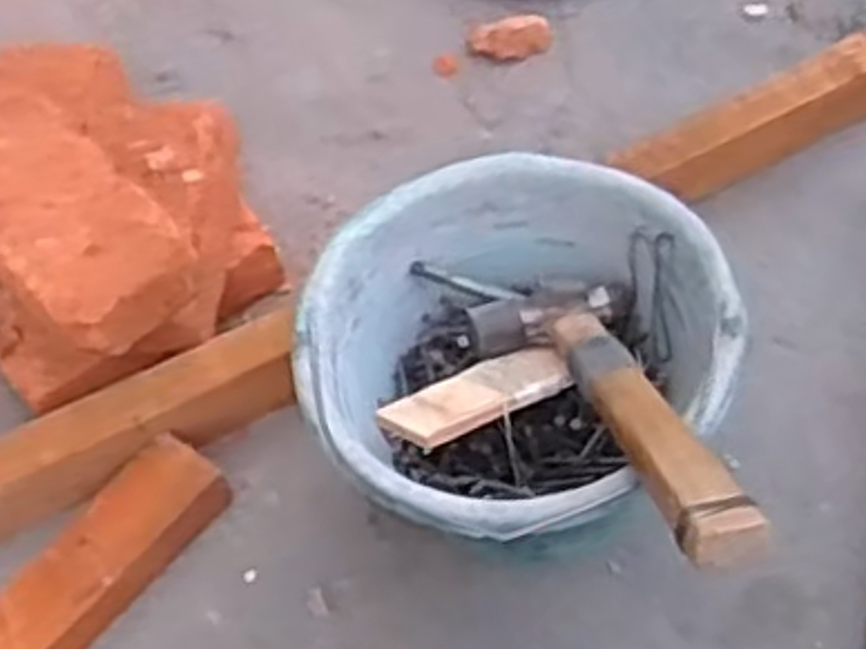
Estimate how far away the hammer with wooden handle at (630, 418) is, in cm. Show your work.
Endpoints: (508, 299), (757, 545)
True size: about 20.2 cm
Size in the image = sqrt((757 - 508)^2 + (545 - 299)^2) = 350 px
Focal length: about 1280 px
Depth = focal length * true size / size in the image = 1280 * 20.2 / 350 = 73.9 cm
